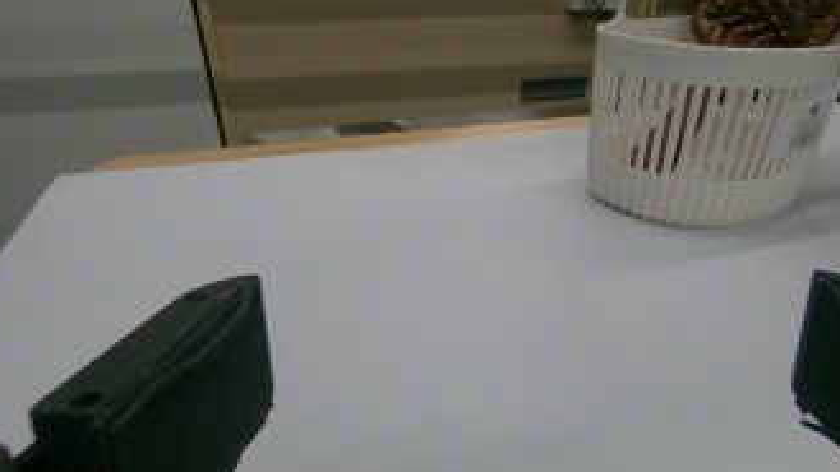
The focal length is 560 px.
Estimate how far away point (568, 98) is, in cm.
165.1
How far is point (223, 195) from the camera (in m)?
0.350
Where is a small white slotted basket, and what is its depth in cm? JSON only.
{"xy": [711, 113], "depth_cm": 28.7}
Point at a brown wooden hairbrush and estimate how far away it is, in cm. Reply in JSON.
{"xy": [777, 1], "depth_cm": 32.5}
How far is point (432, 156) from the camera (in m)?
0.420
